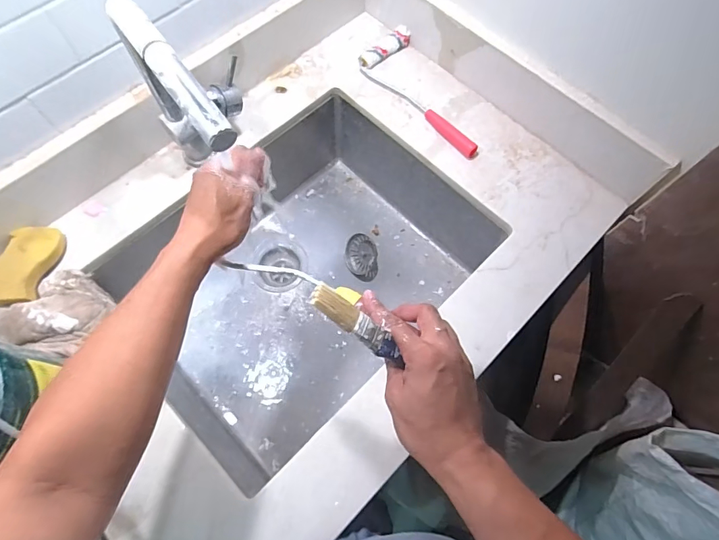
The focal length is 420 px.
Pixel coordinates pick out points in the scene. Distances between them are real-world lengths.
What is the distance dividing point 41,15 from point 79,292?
0.341 meters

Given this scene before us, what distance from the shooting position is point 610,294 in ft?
2.394

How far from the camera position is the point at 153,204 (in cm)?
67.1

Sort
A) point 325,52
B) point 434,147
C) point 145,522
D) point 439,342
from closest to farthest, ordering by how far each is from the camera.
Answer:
1. point 439,342
2. point 145,522
3. point 434,147
4. point 325,52

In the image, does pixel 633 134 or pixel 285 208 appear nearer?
pixel 633 134

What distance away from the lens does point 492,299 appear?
2.031 ft

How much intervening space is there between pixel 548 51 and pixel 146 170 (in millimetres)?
669

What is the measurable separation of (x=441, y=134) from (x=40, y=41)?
0.564 m

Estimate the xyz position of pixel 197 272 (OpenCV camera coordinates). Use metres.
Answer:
(-0.157, 0.003, 0.409)

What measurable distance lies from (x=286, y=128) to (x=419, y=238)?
1.144ft

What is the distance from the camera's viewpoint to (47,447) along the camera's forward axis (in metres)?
0.302

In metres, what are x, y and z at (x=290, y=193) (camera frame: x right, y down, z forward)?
(-0.153, -0.169, 0.924)

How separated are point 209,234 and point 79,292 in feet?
1.007

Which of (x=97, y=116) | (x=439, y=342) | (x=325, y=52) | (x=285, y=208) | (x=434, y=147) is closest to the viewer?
(x=439, y=342)

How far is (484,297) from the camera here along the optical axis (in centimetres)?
61.9

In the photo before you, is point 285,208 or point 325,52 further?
point 285,208

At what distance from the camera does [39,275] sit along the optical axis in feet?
1.955

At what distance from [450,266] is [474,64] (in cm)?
37.6

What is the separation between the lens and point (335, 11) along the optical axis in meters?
0.797

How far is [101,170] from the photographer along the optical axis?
0.667 m

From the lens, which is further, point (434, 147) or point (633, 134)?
point (434, 147)

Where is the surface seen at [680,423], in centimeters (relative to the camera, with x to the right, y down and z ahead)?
(61.8, 29.5, 81.0)

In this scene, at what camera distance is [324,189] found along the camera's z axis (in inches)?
37.09
